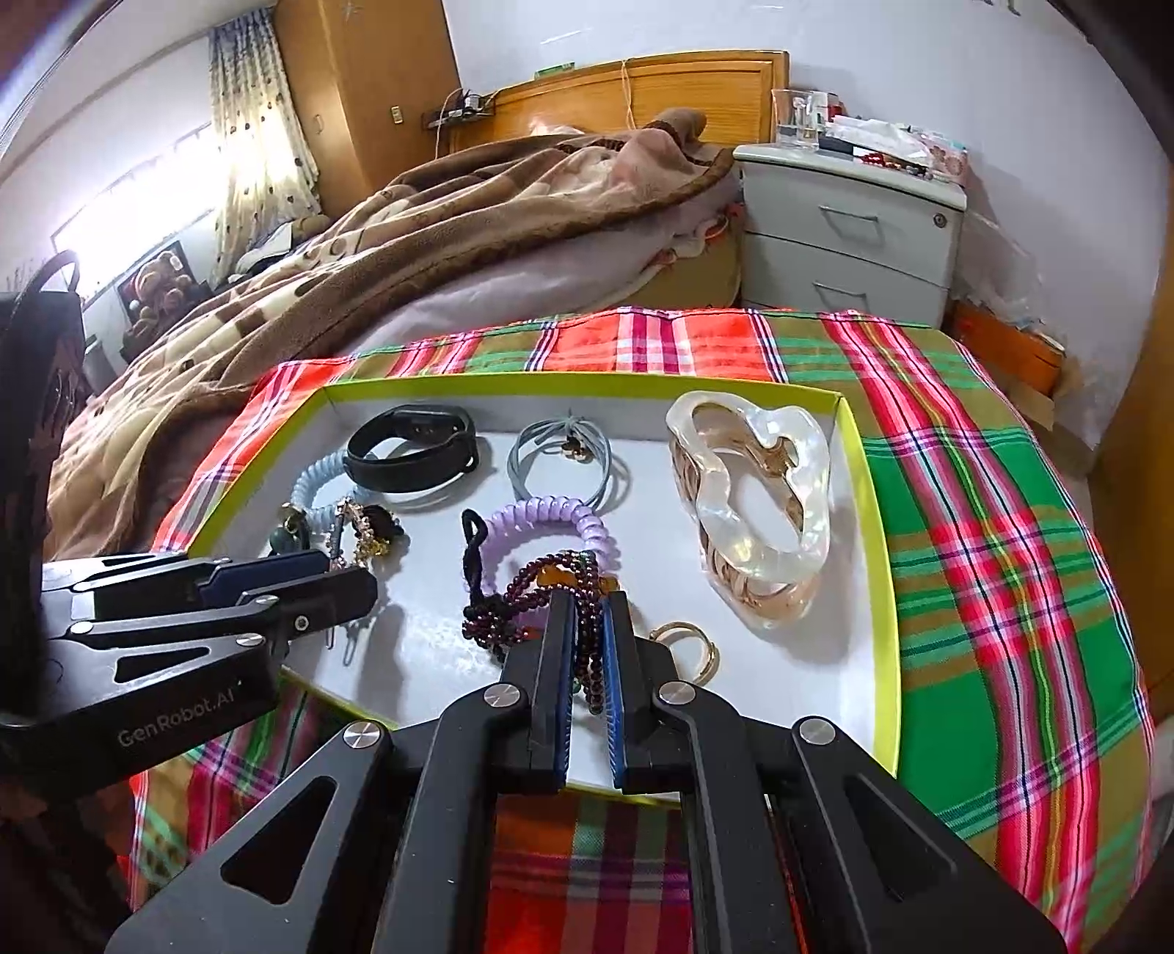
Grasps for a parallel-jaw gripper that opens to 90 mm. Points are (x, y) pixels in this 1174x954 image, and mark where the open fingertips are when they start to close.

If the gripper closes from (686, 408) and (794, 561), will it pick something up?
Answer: No

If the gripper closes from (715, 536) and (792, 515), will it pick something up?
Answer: No

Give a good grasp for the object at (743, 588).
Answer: [[653, 545], [833, 488]]

